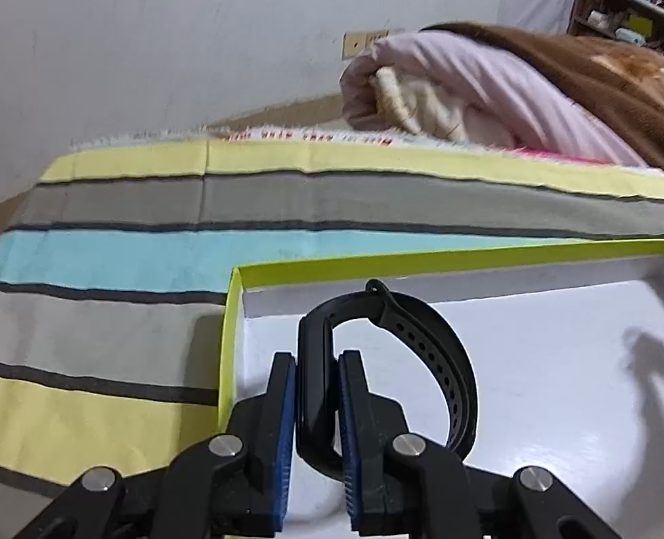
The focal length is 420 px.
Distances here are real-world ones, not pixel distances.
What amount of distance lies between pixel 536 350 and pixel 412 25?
1408 mm

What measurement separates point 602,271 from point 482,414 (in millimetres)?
121

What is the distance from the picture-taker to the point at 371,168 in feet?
0.899

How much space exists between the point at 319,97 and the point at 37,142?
871mm

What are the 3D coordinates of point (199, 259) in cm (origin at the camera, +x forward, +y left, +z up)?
(21.1, 6.9, 0.5)

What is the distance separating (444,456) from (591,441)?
0.423 feet

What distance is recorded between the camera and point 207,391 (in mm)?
163

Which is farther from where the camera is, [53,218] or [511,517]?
[53,218]

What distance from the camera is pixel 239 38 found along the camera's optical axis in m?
0.993

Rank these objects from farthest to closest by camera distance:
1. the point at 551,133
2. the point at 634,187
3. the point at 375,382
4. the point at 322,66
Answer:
the point at 322,66, the point at 551,133, the point at 634,187, the point at 375,382

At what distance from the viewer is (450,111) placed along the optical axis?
0.502 m

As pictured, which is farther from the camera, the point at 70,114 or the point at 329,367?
the point at 70,114

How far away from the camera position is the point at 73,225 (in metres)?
0.222

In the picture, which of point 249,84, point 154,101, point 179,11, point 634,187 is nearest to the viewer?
point 634,187

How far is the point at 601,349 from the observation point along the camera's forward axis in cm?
18.4

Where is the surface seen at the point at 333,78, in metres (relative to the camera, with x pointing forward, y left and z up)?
(1.250, -0.008, 0.616)

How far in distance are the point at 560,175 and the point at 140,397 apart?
324 mm

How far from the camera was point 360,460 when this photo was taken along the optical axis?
7.3 cm

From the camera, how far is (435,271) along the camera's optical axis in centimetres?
18.6

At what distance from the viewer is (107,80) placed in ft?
2.845

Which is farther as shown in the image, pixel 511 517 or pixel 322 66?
pixel 322 66

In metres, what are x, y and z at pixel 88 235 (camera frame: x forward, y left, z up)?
(0.217, 0.144, 0.019)

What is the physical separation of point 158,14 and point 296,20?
400mm
